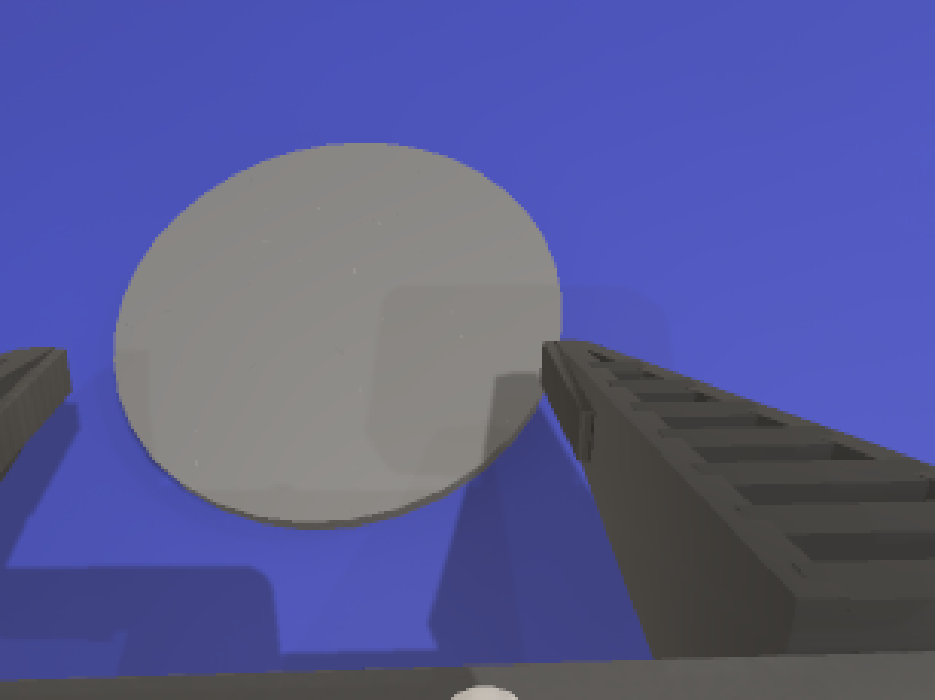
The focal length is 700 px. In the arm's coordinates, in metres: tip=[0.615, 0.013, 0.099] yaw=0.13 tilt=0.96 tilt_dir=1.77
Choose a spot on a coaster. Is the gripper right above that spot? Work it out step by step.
Coaster: at (336, 336)
Where the gripper would land, going straight down: (327, 412)
Error right in the picture ≈ 0.001 m
Error up in the picture ≈ 0.015 m
Picture right, in the arm's axes = (cos(yaw), sin(yaw)) = (cos(0.13), sin(0.13)) = (0.992, 0.130)
Picture up, in the arm's axes = (-sin(yaw), cos(yaw)) = (-0.130, 0.992)
Move = error right × picture right + error up × picture up = 0.001 × (0.992, 0.130) + 0.015 × (-0.130, 0.992) = (-0.001, 0.015) m
Target = tip + move = (0.615, 0.013) + (-0.001, 0.015) = (0.614, 0.028) m
Distance to move = √((-0.001)² + 0.015²) = 0.015 m
Lined up (within 0.02 m)? 0.015 < 0.02, so yes
